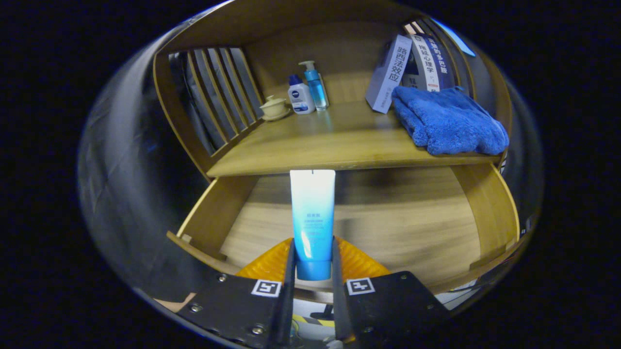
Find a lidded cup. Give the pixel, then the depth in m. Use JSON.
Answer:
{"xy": [274, 106], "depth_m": 0.378}

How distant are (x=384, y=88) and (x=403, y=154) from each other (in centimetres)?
19.0

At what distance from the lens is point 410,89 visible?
0.629 feet

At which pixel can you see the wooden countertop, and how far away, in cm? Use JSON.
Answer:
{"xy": [320, 146], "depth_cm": 23.0}

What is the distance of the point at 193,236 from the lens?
0.580ft

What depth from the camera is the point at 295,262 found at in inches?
4.61

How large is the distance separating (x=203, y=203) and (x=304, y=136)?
22.2cm

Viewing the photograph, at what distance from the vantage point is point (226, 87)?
29.1cm

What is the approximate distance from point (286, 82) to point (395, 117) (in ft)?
1.15

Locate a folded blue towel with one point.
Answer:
(449, 120)

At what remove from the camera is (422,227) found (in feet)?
0.64

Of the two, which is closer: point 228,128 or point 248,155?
point 248,155

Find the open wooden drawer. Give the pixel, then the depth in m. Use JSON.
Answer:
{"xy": [398, 228], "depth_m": 0.207}

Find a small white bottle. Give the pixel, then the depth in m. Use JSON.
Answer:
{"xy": [300, 96], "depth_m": 0.353}

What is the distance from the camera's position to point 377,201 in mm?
256

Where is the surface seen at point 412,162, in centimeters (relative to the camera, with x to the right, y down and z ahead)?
(11.7, -2.5, 16.3)

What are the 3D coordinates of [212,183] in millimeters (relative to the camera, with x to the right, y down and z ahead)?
(-188, 5, 249)

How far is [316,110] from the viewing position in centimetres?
40.3

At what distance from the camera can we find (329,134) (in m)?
0.26

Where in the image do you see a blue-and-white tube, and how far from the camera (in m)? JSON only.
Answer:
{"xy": [312, 213], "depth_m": 0.123}

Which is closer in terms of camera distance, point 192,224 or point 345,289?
point 345,289

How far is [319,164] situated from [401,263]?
0.627 feet

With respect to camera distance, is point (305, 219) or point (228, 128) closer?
point (305, 219)
